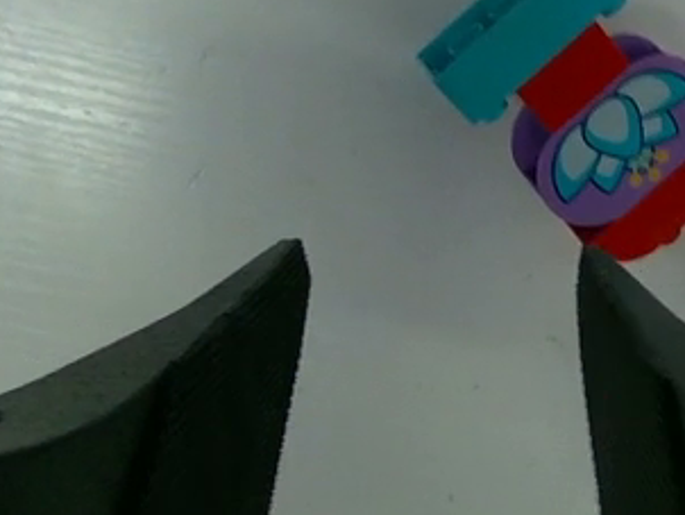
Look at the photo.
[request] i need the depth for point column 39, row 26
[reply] 0.267 meters.
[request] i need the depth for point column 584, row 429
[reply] 0.354 meters.
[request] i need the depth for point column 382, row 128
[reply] 0.289 meters.
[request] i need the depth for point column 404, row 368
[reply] 0.331 meters.
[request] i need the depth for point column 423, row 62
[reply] 0.277 meters.
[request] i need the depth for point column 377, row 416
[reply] 0.339 meters.
